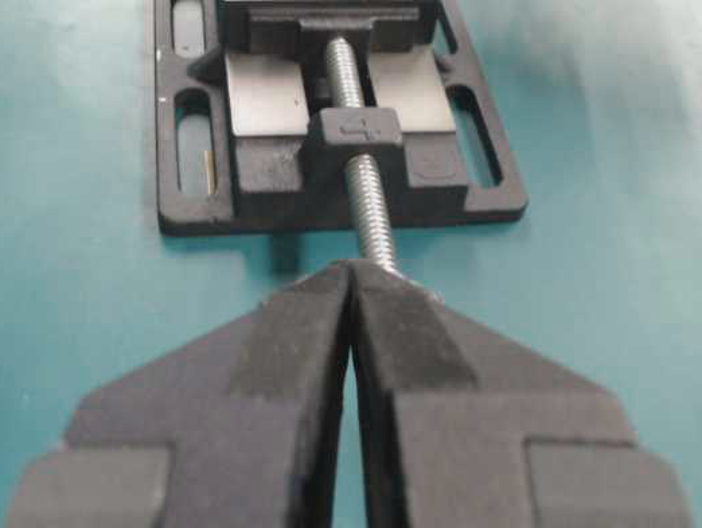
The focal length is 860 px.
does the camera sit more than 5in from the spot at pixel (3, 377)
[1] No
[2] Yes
2

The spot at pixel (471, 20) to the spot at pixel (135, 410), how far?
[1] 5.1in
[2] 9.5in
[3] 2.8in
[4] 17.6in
4

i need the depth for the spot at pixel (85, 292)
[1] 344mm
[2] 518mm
1

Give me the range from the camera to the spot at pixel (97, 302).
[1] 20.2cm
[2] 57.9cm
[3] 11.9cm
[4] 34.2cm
4

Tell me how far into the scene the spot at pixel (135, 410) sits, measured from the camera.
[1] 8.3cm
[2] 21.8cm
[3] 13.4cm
1

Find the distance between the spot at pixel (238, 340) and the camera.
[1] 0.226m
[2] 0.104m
2

